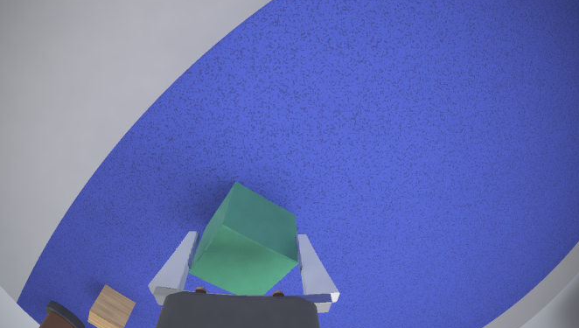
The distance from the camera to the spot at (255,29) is 135 mm.
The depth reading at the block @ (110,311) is 208 mm.
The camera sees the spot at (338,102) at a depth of 156 mm.
